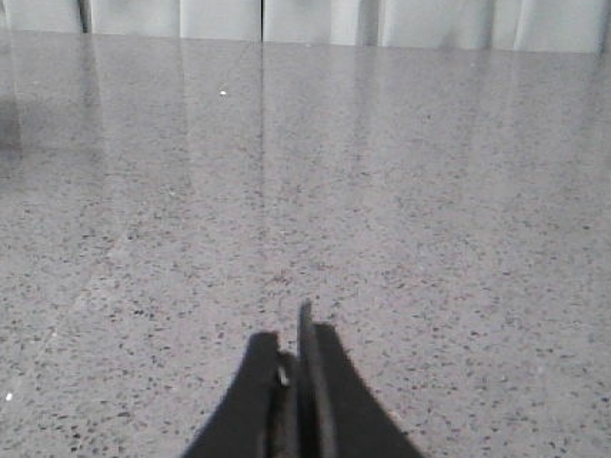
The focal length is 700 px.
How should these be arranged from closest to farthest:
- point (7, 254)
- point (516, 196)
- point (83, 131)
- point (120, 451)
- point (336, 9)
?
1. point (120, 451)
2. point (7, 254)
3. point (516, 196)
4. point (83, 131)
5. point (336, 9)

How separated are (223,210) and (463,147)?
18.6cm

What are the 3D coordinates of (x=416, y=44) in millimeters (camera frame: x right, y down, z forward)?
(117, -195, 742)

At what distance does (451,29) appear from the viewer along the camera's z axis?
0.732 metres

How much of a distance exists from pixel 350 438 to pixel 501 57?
0.679 meters

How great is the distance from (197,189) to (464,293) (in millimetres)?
167

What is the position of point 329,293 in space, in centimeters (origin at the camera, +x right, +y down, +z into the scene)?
(1.0, 2.8, 30.9)

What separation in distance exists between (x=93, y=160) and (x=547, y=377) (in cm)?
29.6

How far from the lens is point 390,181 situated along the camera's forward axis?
421 mm

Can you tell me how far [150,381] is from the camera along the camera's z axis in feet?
0.831

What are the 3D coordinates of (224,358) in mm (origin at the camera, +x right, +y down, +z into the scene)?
(-30, 49, 266)

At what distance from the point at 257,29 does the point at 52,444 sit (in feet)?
1.946

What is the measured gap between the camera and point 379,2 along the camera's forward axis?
73.0cm

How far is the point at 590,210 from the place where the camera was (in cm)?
39.3

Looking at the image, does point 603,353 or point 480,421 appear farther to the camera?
point 603,353

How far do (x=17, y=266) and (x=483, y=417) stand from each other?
0.211 metres

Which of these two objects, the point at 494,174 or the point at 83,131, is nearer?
the point at 494,174

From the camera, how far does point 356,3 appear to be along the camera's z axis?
724 mm

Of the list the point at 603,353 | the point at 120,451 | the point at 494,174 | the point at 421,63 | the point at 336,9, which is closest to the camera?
the point at 120,451

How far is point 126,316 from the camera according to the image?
0.945ft

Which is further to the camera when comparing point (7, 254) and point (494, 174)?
point (494, 174)

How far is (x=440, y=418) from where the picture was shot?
0.243 m

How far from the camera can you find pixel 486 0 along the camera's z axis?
0.716 meters
